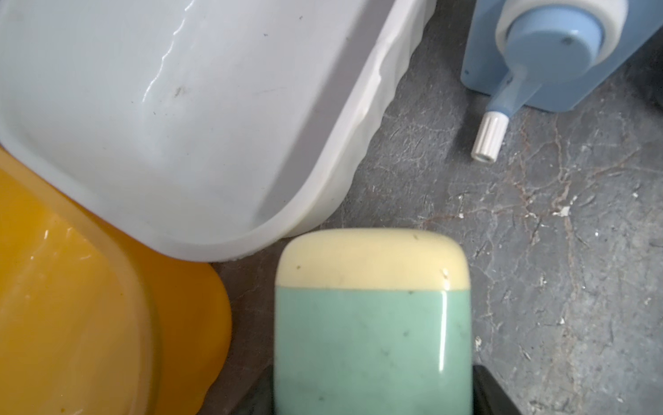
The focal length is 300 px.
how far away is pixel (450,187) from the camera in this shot 0.146 metres
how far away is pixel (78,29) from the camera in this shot 0.168 metres
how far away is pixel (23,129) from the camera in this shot 0.142 metres
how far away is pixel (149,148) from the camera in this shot 0.196 metres
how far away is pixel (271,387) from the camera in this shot 0.084 metres
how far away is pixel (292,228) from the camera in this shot 0.101 metres
